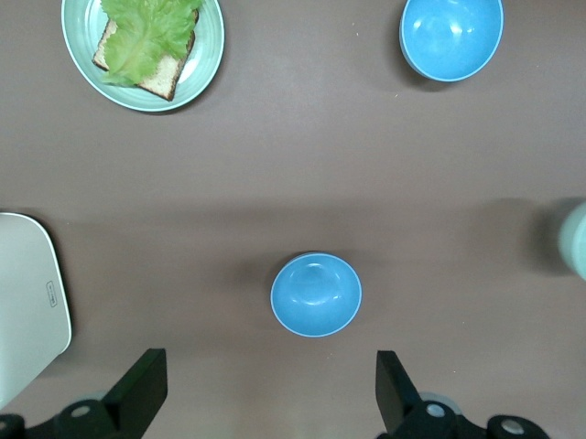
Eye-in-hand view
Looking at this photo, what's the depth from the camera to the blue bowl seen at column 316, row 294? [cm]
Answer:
56.8 centimeters
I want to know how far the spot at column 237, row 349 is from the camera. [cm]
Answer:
59.2 centimeters
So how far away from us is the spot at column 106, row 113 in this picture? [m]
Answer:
0.489 meters
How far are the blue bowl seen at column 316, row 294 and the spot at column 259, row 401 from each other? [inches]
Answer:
8.9 inches
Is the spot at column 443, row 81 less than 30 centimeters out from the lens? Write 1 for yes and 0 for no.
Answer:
0
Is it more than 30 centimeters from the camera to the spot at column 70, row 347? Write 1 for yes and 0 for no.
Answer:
1
